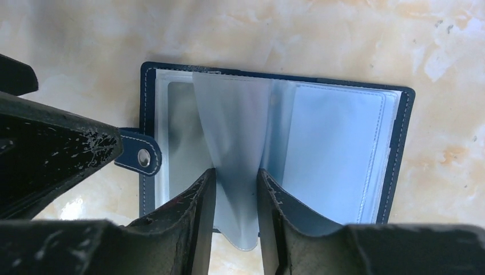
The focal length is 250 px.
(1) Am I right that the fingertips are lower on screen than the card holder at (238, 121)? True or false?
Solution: true
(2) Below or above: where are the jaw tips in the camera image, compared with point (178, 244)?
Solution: above
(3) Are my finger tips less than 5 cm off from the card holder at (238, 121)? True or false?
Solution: true
